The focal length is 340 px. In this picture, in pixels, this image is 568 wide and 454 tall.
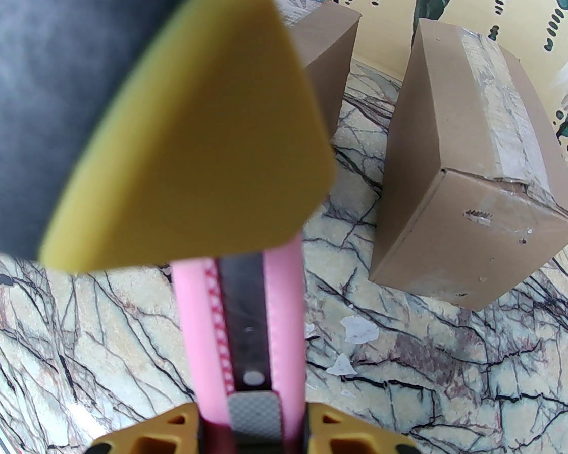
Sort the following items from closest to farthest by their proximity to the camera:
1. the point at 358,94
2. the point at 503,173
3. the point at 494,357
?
the point at 503,173, the point at 494,357, the point at 358,94

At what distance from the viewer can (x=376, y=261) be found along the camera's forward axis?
292 millimetres

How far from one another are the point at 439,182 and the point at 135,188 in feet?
0.60

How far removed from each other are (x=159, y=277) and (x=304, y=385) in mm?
259

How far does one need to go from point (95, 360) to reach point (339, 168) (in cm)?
32.6

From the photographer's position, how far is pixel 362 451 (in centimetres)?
6.8

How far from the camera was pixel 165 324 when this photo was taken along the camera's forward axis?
0.28 m

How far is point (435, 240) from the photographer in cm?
21.7

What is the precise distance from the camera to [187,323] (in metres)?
0.07

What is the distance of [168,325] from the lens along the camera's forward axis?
0.919 feet

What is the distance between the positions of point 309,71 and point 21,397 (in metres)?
0.40

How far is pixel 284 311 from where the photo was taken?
6.8cm

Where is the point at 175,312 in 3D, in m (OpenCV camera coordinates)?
(-0.096, 0.077, 0.287)

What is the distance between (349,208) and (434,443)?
25.6 cm

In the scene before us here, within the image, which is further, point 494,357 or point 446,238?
point 494,357

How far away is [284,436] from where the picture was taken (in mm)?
77

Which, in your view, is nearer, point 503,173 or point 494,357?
point 503,173

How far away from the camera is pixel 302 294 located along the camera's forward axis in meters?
0.07

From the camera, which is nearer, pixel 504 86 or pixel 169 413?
pixel 169 413

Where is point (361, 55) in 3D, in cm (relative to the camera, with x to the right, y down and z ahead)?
(14.0, -29.6, 52.1)

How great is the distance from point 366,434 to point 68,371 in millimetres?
297

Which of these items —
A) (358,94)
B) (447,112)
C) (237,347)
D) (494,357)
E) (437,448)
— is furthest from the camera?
(358,94)

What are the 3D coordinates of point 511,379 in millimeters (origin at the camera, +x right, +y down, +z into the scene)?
(241, 155, 256)
